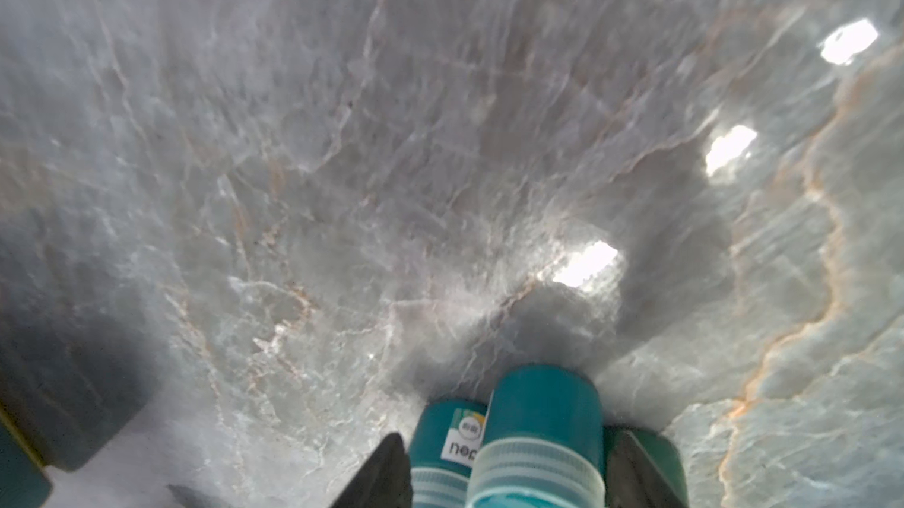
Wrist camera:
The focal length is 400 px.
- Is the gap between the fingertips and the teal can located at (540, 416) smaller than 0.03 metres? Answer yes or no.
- Yes.
